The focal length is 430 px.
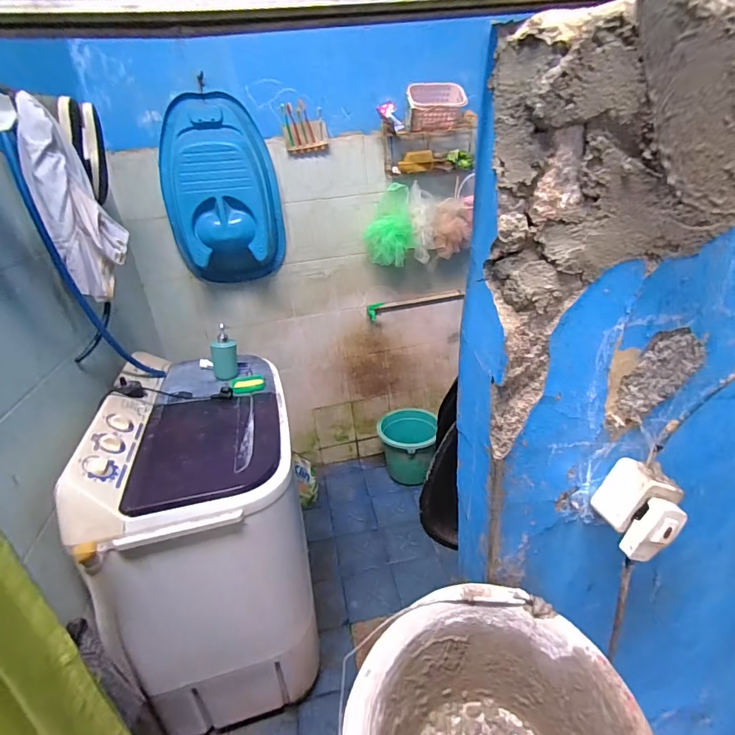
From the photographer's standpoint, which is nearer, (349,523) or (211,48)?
(211,48)

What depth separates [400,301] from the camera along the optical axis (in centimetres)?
209.5

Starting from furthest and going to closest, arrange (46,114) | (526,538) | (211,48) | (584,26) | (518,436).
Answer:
(211,48) → (46,114) → (526,538) → (518,436) → (584,26)

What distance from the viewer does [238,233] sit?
167.3cm

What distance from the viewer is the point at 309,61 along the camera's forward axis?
1.60 m

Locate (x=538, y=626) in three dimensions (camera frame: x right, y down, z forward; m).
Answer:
(0.176, 0.266, 0.445)

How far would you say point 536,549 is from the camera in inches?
18.75

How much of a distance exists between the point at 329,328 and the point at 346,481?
85.7cm

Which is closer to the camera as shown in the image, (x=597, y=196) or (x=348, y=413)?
(x=597, y=196)

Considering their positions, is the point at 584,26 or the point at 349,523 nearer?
the point at 584,26

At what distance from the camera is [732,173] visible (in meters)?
0.29

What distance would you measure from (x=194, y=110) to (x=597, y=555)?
1.82 m

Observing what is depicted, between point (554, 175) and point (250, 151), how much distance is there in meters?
1.56

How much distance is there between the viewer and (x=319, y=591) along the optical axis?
5.961 feet

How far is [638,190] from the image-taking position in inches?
12.62

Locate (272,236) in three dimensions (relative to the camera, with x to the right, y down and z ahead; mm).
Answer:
(-388, -538, 1753)

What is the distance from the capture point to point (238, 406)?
1.26 meters

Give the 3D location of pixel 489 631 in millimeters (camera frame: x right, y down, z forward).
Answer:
(134, 289, 475)

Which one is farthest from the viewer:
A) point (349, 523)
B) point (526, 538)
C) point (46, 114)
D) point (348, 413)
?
point (348, 413)

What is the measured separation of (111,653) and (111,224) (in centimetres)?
108.3

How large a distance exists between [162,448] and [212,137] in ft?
3.78

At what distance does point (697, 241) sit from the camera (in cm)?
34.9

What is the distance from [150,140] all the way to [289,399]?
1.26 m
